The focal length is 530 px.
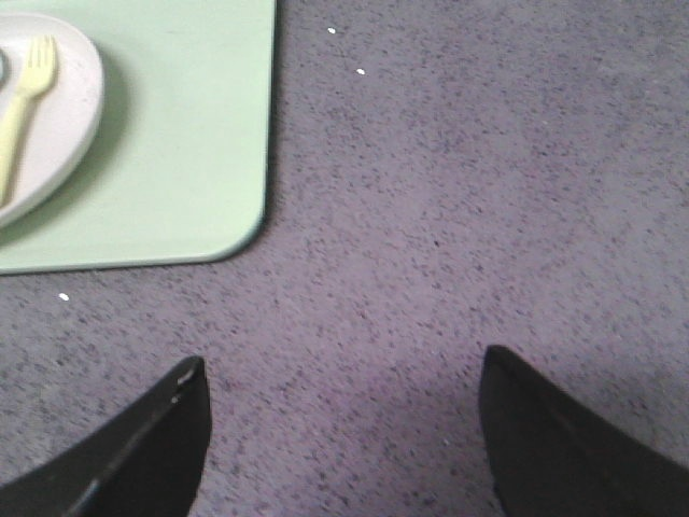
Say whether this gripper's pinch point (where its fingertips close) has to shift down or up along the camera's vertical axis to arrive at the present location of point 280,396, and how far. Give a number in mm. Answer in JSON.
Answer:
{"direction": "down", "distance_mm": 44}

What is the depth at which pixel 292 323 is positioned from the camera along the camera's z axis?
28.6cm

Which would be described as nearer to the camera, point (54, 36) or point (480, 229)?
point (480, 229)

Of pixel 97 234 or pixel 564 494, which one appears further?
pixel 97 234

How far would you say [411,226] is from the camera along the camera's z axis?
307 millimetres

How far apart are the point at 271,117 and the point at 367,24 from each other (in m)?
0.109

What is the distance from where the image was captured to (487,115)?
0.341 metres

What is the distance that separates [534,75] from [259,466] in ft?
0.957

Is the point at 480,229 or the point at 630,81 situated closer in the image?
the point at 480,229

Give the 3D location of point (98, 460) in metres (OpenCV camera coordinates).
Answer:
(-0.034, 0.030, 0.075)

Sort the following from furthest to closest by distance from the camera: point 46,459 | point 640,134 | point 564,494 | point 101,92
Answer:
1. point 101,92
2. point 640,134
3. point 46,459
4. point 564,494

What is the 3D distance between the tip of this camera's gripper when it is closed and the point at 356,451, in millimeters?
151

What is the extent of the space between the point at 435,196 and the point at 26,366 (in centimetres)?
24.8

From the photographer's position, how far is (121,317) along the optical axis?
0.299 metres

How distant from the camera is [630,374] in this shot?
0.840 feet

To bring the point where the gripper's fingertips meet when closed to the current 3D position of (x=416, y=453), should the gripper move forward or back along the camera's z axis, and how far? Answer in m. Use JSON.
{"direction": "forward", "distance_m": 0.133}

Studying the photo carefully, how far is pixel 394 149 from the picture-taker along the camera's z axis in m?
0.336

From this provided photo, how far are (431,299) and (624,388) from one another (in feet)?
0.326

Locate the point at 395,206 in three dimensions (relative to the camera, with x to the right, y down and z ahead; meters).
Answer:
(0.032, -0.024, 0.315)

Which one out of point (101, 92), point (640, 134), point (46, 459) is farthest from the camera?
point (101, 92)

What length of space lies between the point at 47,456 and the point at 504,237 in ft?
0.865

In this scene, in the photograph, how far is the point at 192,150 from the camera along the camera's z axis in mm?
350

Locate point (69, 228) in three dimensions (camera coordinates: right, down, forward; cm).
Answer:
(-16.7, -1.1, 32.9)

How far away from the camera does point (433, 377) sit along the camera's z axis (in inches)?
10.43

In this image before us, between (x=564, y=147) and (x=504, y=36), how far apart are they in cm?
10.4

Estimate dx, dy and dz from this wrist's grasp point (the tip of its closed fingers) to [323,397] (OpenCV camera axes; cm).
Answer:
(-1.2, 4.4, 14.9)

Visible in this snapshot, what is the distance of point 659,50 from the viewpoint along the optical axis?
0.352m
